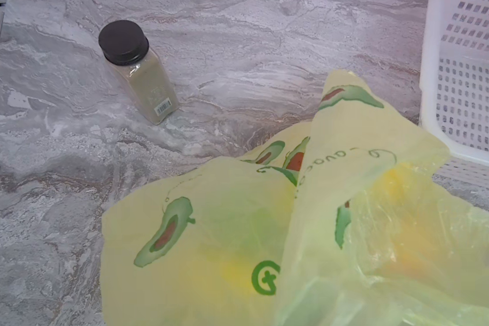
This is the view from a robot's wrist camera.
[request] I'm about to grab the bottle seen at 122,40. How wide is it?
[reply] Roughly 42 millimeters
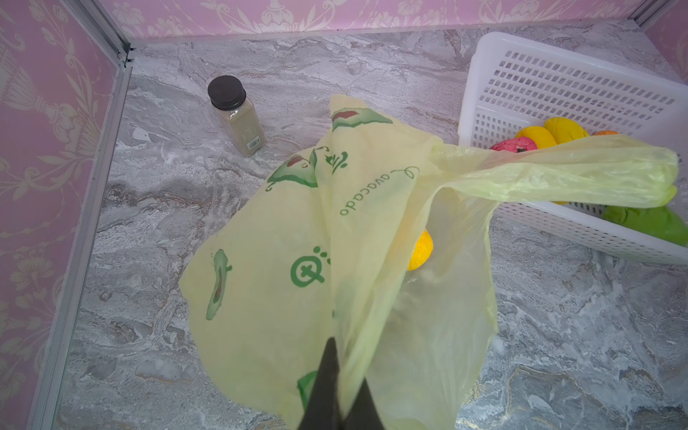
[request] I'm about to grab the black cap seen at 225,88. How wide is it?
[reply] Roughly 42 millimeters
